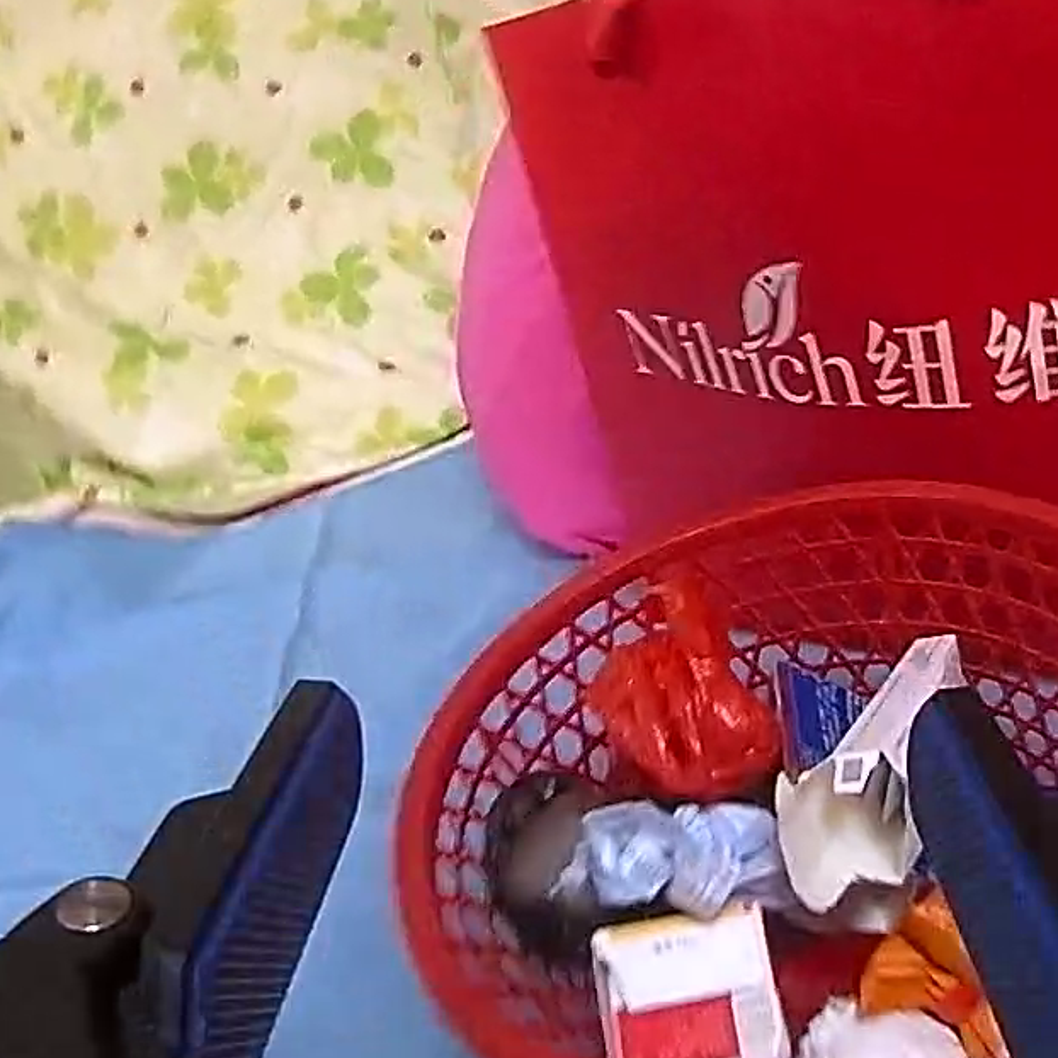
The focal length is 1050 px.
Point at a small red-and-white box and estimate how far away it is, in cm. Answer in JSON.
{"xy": [693, 999], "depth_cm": 24.8}
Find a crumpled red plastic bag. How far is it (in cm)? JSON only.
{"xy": [684, 701], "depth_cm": 30.7}
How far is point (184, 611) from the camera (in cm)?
80.2
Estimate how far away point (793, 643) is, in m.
0.390
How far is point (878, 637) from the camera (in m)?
0.381
